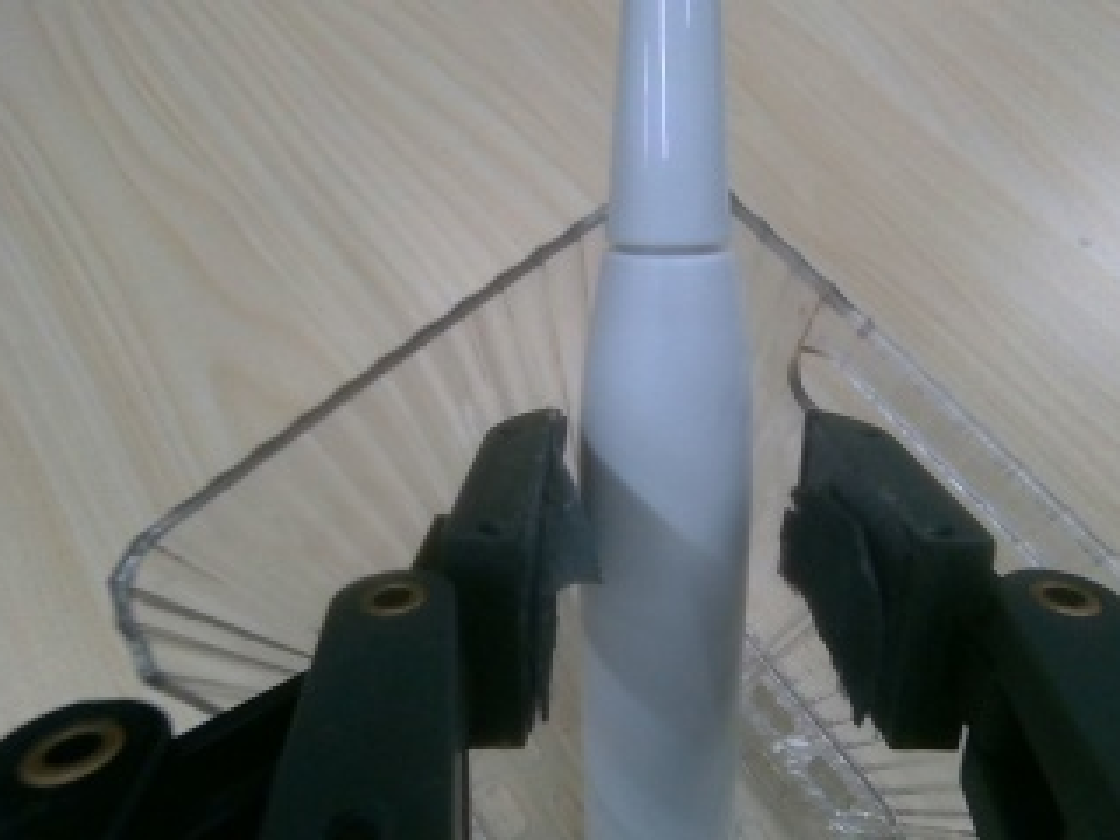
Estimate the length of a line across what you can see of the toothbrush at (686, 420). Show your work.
Real size ≈ 1.9 cm
Opposite edges: (582, 420), (750, 420)
Apparent size = 750 - 582 = 168 px
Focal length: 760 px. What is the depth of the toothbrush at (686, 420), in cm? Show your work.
Depth = focal length * real size / apparent size = 760 * 1.9 / 168 = 8.6 cm
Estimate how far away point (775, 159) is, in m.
0.258
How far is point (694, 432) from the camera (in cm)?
8.2
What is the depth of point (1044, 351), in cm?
22.7
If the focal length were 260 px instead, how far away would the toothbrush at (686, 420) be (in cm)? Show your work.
Depth = focal length * real size / apparent size = 260 * 1.9 / 168 = 2.9 cm
